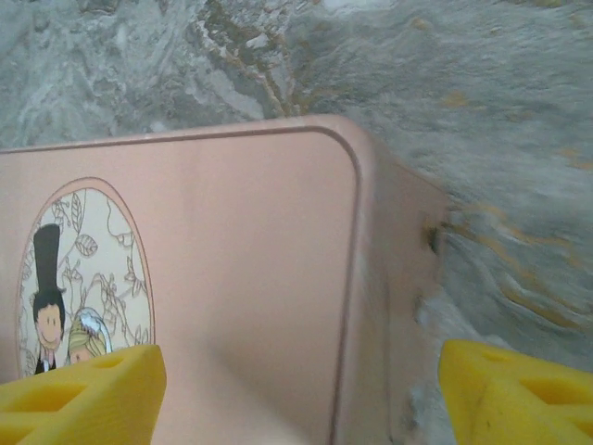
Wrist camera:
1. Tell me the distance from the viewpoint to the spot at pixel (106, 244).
135 mm
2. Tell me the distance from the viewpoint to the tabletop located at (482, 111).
142 mm
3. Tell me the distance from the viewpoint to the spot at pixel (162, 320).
114 mm
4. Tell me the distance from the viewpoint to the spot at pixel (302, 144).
90 mm
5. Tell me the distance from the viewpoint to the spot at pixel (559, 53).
129 mm
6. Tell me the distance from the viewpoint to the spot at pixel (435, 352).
147 mm
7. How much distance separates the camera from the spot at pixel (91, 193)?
143 mm
